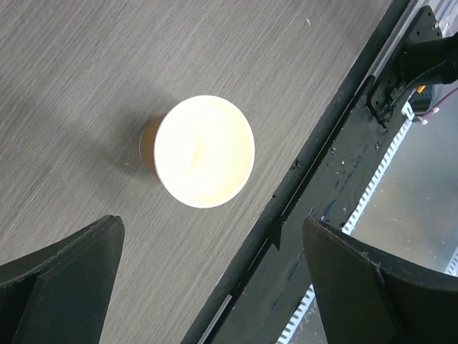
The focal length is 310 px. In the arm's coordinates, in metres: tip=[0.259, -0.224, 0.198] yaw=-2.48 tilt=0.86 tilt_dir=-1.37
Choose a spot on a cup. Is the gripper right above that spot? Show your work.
Cup: pixel (198, 146)
Where the gripper would land: (128, 181)
Offset right in the image ~ 0.074 m
Offset up in the image ~ 0.033 m
Image right, in the arm's axes = (cos(yaw), sin(yaw)) = (cos(-2.48), sin(-2.48)) = (-0.789, -0.614)
Image up, in the arm's axes = (-sin(yaw), cos(yaw)) = (0.614, -0.789)
Move = offset right * image right + offset up * image up = 0.074 * (-0.789, -0.614) + 0.033 * (0.614, -0.789) = (-0.038, -0.071) m
Target = tip + move = (0.259, -0.224) + (-0.038, -0.071) = (0.221, -0.295) m
Length of the move = sqrt((-0.038)**2 + (-0.071)**2) = 0.081 m
Lined up (within 0.02 m)? 0.081 >= 0.02, so no
